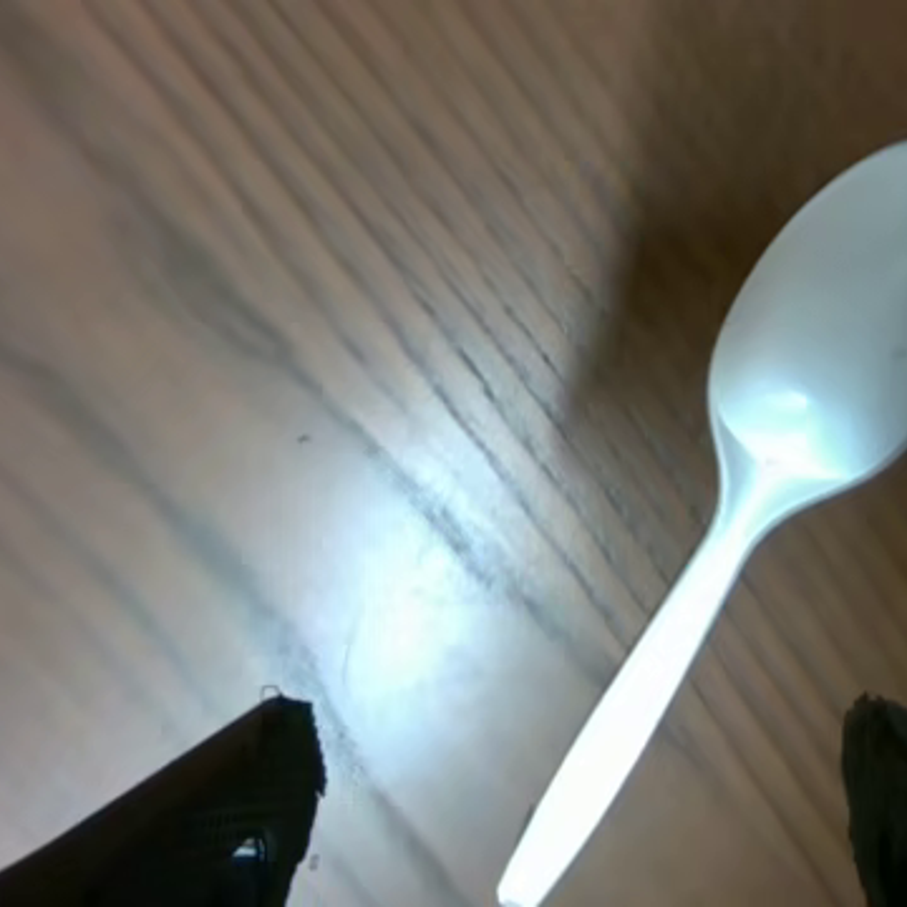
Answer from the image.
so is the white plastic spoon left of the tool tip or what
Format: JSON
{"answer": false}

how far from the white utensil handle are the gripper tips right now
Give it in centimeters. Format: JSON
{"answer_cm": 7.0}

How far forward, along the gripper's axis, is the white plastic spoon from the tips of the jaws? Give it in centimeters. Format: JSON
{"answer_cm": 5.9}

